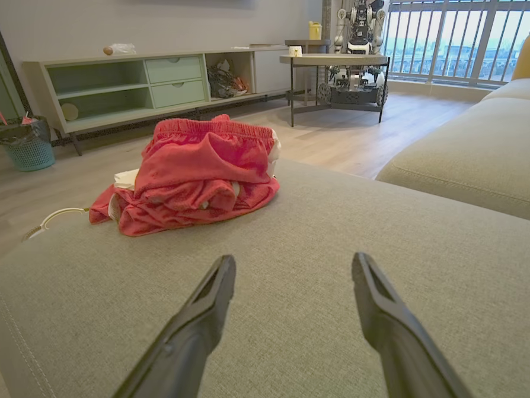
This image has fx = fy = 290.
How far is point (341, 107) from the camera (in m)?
2.63
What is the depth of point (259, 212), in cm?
37.1
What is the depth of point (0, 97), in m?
1.87
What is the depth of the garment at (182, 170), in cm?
32.2
